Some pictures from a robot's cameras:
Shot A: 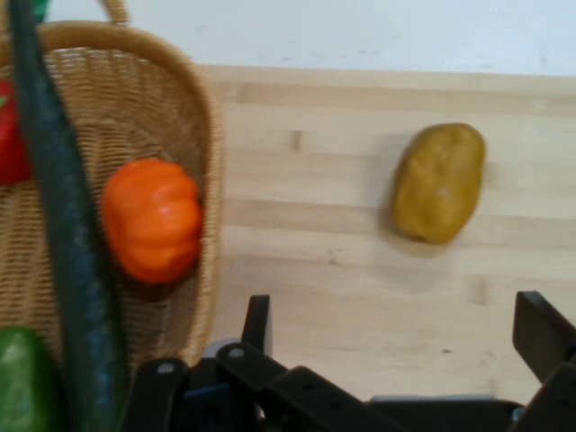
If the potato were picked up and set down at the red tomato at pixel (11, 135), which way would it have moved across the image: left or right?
left
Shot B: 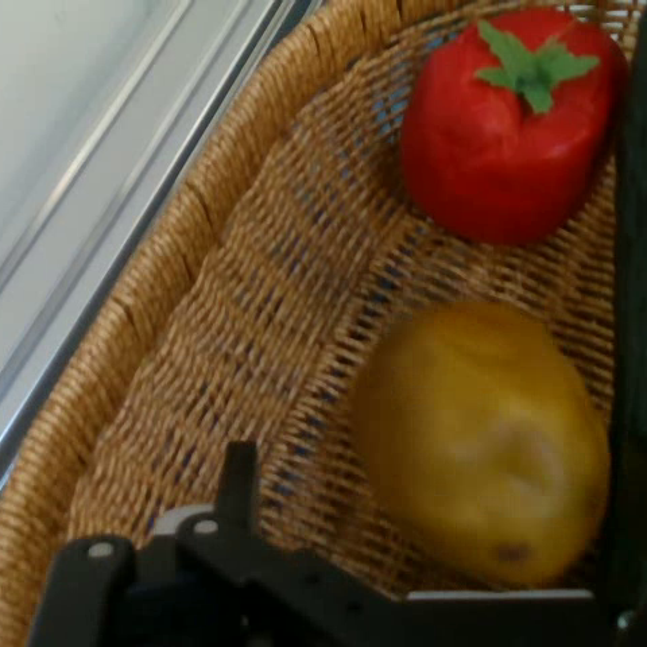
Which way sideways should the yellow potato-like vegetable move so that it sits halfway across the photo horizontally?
left
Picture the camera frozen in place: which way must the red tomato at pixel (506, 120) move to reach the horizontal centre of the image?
left
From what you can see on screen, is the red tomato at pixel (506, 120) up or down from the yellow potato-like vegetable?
up
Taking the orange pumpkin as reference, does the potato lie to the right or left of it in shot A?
right
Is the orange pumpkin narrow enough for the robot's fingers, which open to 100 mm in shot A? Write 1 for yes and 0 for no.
1
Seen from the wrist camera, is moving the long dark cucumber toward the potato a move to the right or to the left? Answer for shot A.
right
